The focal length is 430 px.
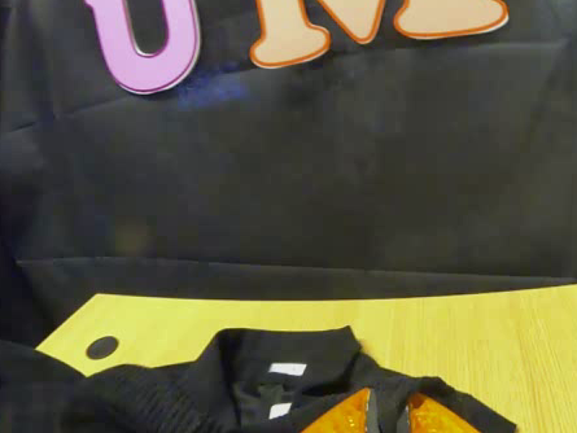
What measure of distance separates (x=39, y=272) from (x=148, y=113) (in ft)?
2.13

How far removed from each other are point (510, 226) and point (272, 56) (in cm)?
43.9

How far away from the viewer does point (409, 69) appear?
20.45 inches

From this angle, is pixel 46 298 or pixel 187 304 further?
pixel 46 298

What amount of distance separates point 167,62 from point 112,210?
1.188 ft

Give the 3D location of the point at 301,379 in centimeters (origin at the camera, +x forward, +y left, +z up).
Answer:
(38.7, -0.8, -17.7)

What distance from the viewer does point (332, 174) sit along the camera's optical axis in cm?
62.7

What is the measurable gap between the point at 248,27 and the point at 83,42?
37.5cm

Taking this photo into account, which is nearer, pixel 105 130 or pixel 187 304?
pixel 187 304

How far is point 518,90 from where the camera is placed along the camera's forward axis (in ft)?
1.53

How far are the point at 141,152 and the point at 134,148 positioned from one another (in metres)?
0.02

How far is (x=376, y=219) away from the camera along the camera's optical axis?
0.63 metres

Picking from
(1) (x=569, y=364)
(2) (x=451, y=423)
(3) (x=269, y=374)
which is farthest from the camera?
(3) (x=269, y=374)

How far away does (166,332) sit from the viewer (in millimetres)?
547

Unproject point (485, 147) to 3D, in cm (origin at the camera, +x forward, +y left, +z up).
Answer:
(51.4, -25.5, 10.9)

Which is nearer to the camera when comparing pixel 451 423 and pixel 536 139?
pixel 451 423

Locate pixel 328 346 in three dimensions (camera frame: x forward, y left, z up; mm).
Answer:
(419, -38, -150)

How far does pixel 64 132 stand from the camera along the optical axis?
0.81 m

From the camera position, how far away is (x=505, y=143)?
50.0 centimetres

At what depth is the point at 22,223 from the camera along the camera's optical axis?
98.2 cm

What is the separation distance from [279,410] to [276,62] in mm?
512

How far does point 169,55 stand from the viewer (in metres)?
0.65

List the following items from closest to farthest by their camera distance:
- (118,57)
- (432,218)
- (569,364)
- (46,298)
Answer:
1. (569,364)
2. (432,218)
3. (118,57)
4. (46,298)
